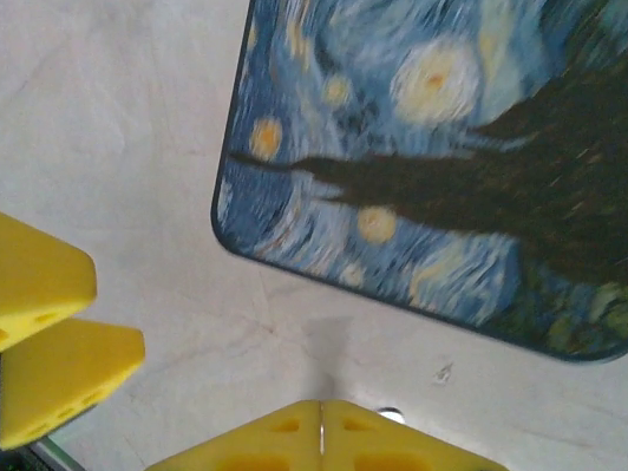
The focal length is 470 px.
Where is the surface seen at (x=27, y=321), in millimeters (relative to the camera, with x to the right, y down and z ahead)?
(-72, 22, 115)

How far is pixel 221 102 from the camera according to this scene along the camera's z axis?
261mm

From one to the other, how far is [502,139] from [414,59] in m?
0.033

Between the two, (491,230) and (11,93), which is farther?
(11,93)

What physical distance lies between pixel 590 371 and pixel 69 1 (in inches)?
15.47

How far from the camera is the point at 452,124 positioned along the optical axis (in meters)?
0.120

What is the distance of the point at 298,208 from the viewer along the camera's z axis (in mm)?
144

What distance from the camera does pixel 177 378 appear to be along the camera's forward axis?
0.274m

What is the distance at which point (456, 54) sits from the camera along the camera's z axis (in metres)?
0.120

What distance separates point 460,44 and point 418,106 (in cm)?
1.8

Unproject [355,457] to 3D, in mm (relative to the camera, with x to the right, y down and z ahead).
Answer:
(6, 33, 68)

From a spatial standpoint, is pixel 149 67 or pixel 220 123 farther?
pixel 149 67

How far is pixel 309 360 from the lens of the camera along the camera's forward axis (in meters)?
0.228

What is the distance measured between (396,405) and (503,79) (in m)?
0.146

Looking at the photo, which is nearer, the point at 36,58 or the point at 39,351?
the point at 39,351

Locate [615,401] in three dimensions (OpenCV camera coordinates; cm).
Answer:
(10.8, 6.0, 16.3)

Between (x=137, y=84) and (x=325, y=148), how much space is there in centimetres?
20.8

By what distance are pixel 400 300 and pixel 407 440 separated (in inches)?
2.29

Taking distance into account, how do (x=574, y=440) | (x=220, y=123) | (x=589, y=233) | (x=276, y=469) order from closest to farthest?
(x=276, y=469) < (x=589, y=233) < (x=574, y=440) < (x=220, y=123)

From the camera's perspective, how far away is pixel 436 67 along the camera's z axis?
123 mm

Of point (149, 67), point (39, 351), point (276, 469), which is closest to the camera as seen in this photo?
point (276, 469)

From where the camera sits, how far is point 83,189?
0.325 metres

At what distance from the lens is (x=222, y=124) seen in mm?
260
